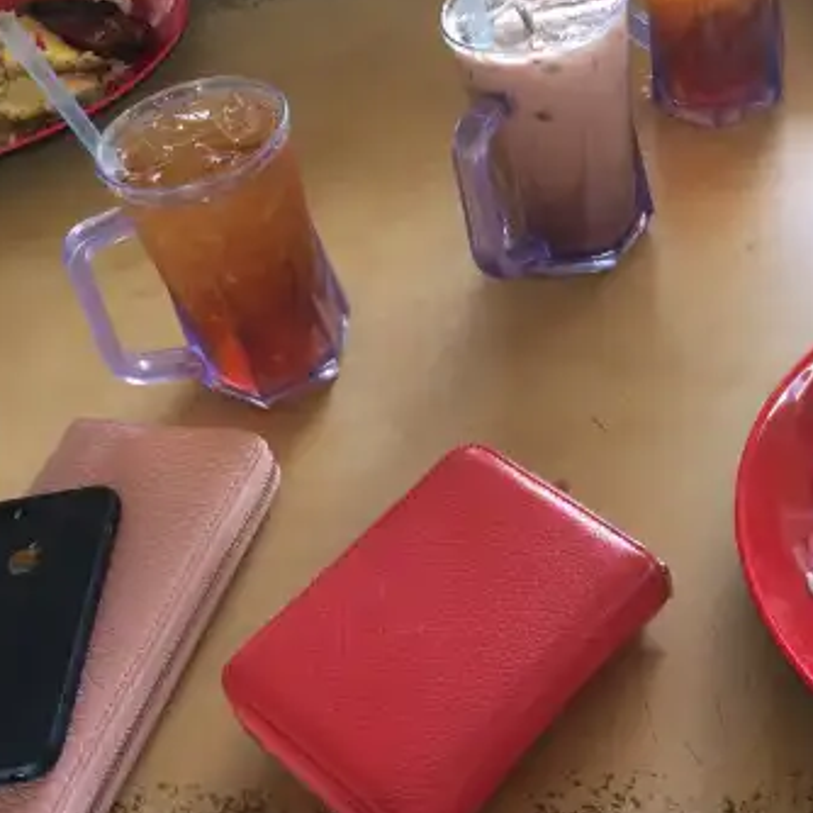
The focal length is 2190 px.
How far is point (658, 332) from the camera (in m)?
0.896
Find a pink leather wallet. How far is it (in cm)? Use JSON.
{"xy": [115, 690], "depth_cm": 78.1}
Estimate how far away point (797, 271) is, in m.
0.907
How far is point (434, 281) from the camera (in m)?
0.945
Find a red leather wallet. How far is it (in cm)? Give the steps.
Pixel: (439, 651)
Edges: (298, 777), (590, 514)
Span in the image = √((590 - 298)² + (777 - 514)²) = 393 px
True span ≈ 13.7 cm
Distance = focal length × true span / span in the image = 2190 × 13.7 / 393 = 76.3 cm
